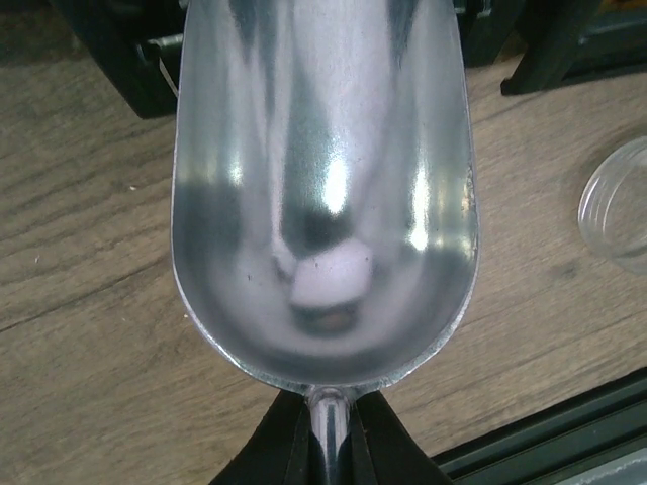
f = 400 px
Say how much deeper the lid at pixel <619, 202> sits than the spot at <258, 219>.
Answer: Around 102 mm
Say how much deeper the spot at <164, 231> sits than the spot at <273, 414>.
Answer: Around 103 mm
Say how much deeper the spot at <24, 47> sits than the silver scoop at pixel <324, 152>.
Answer: Around 50 mm
Say how much deeper the spot at <557, 440> sits than the spot at <617, 258>.
Answer: Around 42 mm
Let me know the depth of the spot at <420, 377>.
Answer: Around 218 mm
How much distance lies between the lid at pixel <619, 202> and the spot at <420, 377>, point to point?
Answer: Around 134 mm
